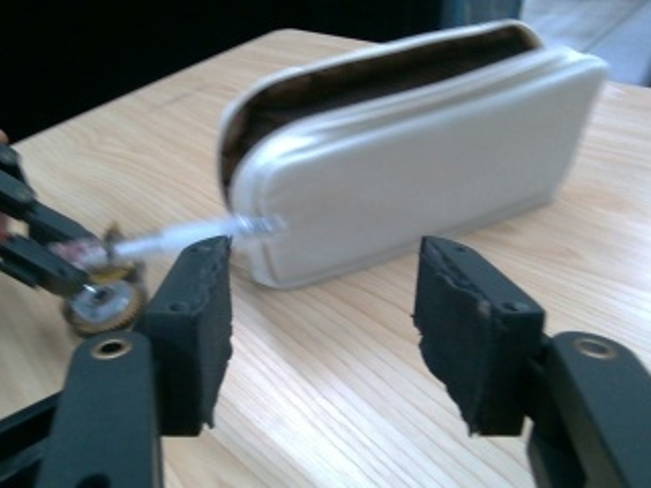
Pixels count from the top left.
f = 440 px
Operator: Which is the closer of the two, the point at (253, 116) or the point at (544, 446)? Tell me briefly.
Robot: The point at (544, 446), it seems.
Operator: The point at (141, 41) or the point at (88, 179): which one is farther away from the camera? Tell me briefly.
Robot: It would be the point at (141, 41).
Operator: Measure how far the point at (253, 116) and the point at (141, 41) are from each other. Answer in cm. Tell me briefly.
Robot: About 70.3 cm.
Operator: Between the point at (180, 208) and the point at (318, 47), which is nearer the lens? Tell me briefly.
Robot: The point at (180, 208) is closer.
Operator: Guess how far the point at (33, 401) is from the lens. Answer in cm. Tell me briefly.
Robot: 22.0 cm from the camera.
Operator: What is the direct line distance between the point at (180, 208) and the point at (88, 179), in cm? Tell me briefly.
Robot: Approximately 11.6 cm.
